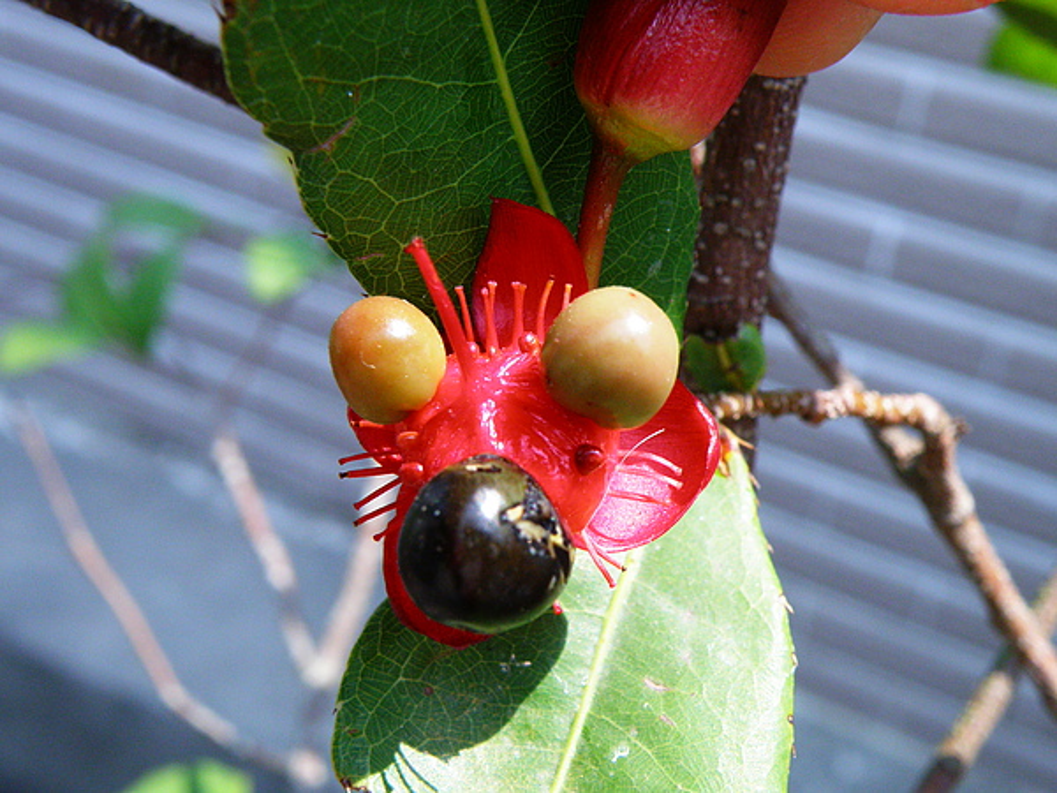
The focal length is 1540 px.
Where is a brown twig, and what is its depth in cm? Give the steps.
Position in the image: (740, 214)
Endpoints: (733, 429), (765, 80)
Apparent size = √((765 − 733)² + (429 − 80)²) = 350 px
Physical size ≈ 2.3 cm
Distance = focal length × physical size / apparent size = 1540 × 2.3 / 350 = 10.1 cm
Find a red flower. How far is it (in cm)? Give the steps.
Position in the image: (527, 415)
Endpoints: (421, 242), (608, 577)
Apparent size = √((608 − 421)² + (577 − 242)²) = 384 px
Physical size ≈ 2.0 cm
Distance = focal length × physical size / apparent size = 1540 × 2.0 / 384 = 8.0 cm
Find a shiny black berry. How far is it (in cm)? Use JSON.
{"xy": [483, 547], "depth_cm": 6.9}
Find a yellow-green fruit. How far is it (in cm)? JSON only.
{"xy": [612, 356], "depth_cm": 7.2}
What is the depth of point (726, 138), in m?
0.096
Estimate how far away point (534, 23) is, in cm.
8.0
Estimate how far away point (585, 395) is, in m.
0.074
